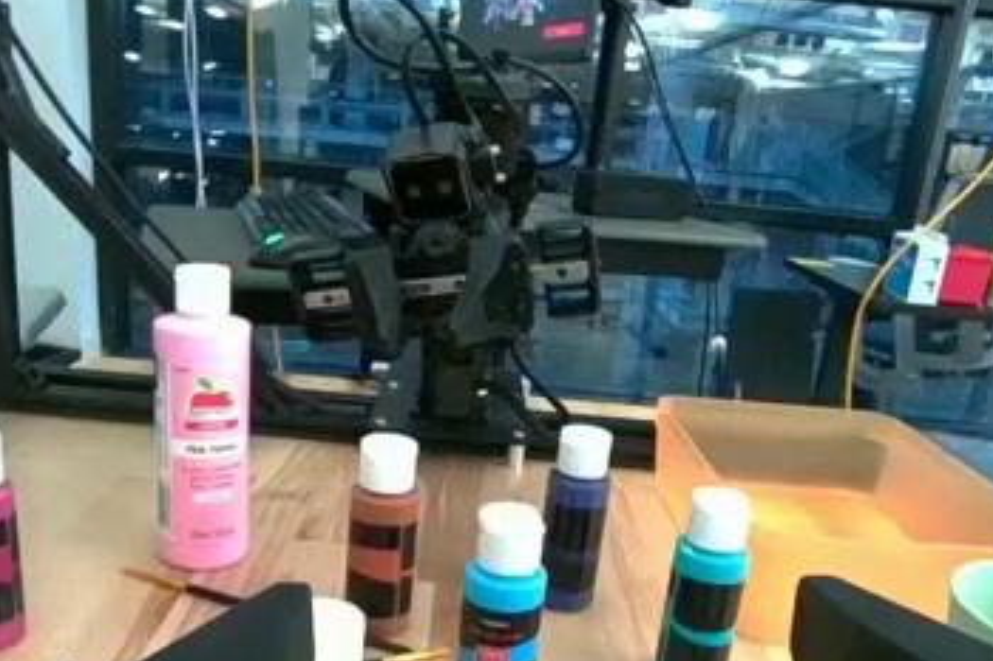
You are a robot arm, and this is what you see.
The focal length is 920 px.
Q: If you set the small paint bottle at (506, 577) next to the tall pink bottle at (197, 336) on a table, which would be smaller?
A: The small paint bottle.
Q: Against the tall pink bottle at (197, 336), is the small paint bottle at (506, 577) positioned right or left in this shot?
A: Right.
Q: As seen in the frame, should the small paint bottle at (506, 577) be carried up or down to reach the tall pink bottle at (197, 336)?
A: Up.
Q: Left or right: which way does the translucent orange plastic tray at (878, 512) travel to reach the small paint bottle at (506, 577) in this shot?
A: Left.
Q: Versus the small paint bottle at (506, 577), is the translucent orange plastic tray at (878, 512) closer or farther in camera depth?
A: Farther.
Q: The translucent orange plastic tray at (878, 512) is the goal; which way does the tall pink bottle at (197, 336) move relative to the camera: farther or closer?
A: Farther.
Q: As the frame is displayed, does the translucent orange plastic tray at (878, 512) sit down or up from the tall pink bottle at (197, 336)?
A: Down.
